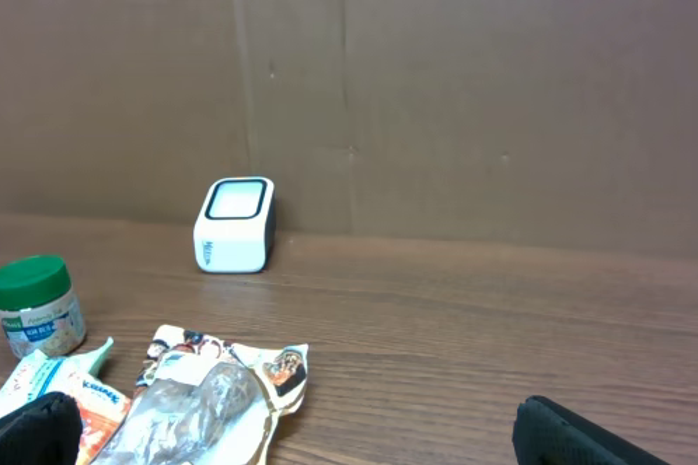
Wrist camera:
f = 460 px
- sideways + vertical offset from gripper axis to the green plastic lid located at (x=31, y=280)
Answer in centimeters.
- You'd move 24.1 centimeters to the left and 12.0 centimeters down.
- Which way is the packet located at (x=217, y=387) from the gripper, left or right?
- Hmm, left.
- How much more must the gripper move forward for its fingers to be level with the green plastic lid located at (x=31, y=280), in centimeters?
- 28.1 centimeters more.
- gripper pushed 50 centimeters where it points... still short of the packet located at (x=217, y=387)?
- nope
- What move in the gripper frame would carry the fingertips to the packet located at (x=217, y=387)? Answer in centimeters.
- The hand-frame displacement from the fingertips to the packet located at (x=217, y=387) is 6.2 centimeters to the left, 16.2 centimeters down and 19.3 centimeters forward.
